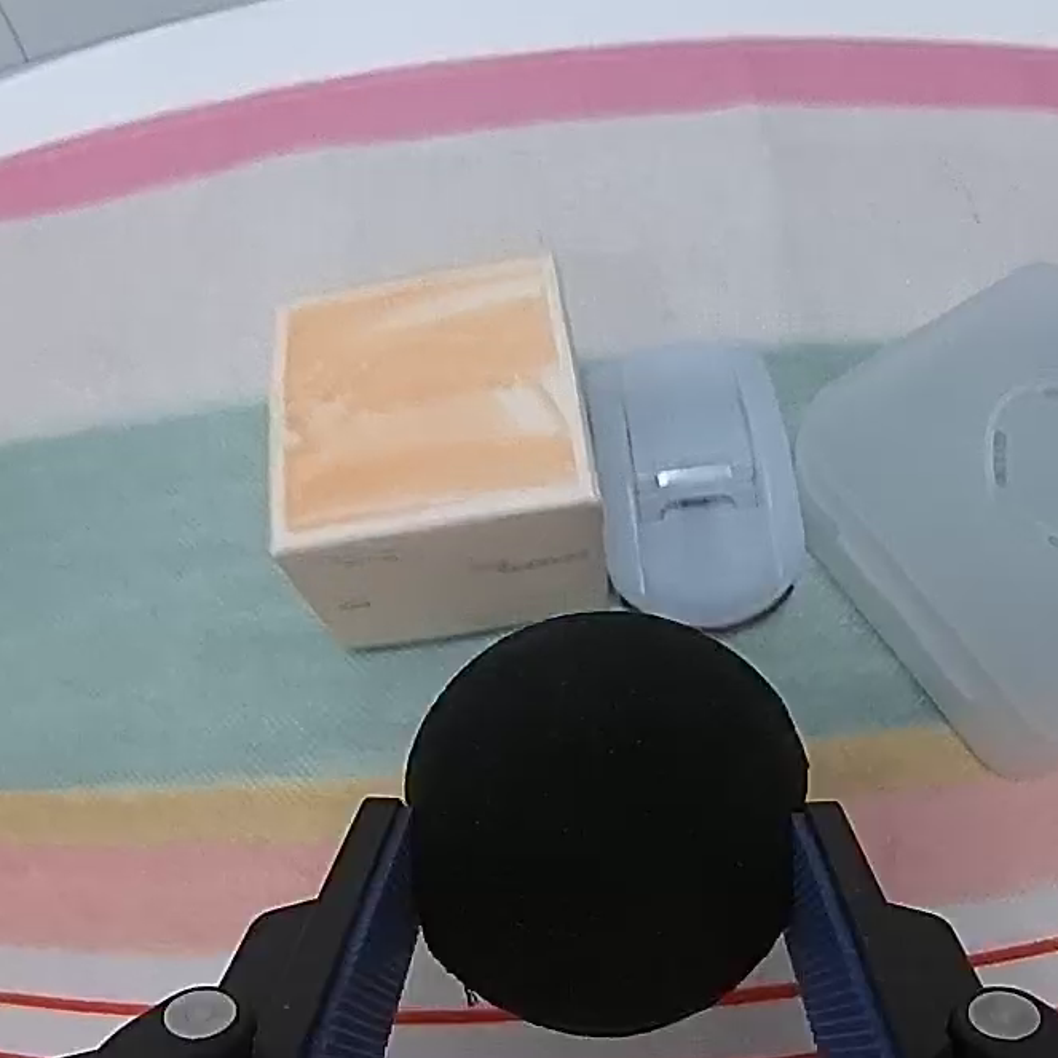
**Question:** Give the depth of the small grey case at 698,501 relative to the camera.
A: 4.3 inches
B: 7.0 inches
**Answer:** B

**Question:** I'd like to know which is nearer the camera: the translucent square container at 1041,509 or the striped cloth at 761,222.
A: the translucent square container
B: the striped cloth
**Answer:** A

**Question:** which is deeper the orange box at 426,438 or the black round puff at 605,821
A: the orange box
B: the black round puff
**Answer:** A

